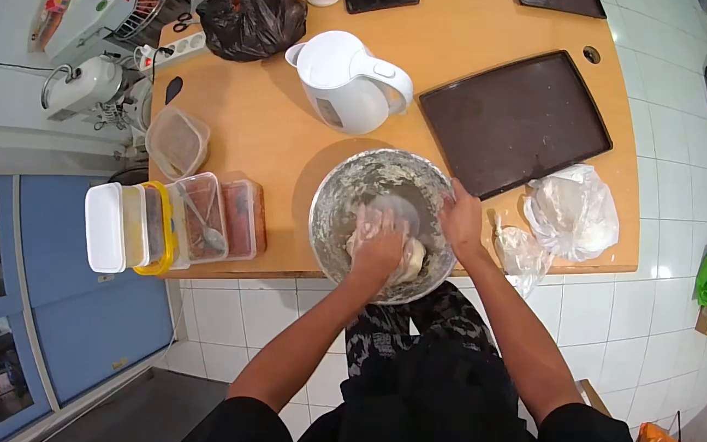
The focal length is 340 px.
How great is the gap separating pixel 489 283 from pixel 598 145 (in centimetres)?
44.9

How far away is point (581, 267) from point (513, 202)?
213 millimetres

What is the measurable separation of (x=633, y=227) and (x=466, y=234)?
45.3cm

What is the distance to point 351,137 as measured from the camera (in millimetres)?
683

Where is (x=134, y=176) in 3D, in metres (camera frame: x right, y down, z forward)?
(-0.851, -0.200, 1.104)

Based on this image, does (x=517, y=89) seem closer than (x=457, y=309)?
Yes

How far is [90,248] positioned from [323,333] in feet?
1.467

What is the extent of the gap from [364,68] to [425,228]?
0.323 metres

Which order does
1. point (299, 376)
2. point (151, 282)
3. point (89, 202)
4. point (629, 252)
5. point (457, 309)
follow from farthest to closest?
point (151, 282) → point (457, 309) → point (629, 252) → point (89, 202) → point (299, 376)

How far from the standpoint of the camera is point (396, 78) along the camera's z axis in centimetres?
46.0

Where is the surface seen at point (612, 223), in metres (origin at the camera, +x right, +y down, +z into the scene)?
(0.530, -0.014, 0.540)

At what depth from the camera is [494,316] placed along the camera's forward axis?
1.353 ft

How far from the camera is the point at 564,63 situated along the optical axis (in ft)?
1.885

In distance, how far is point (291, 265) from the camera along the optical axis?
0.694 meters

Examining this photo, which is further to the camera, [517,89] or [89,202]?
[517,89]

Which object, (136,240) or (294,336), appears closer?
(294,336)

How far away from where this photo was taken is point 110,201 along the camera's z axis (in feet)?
1.508

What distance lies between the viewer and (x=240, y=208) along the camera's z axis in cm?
67.6

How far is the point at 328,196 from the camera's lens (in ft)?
2.013

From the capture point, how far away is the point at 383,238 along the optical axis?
1.813ft

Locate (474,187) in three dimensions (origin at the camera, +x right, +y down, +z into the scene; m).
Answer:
(0.242, -0.073, 0.647)

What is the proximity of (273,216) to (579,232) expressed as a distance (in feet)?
1.990

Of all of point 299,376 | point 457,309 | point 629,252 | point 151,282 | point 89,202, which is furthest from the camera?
point 151,282
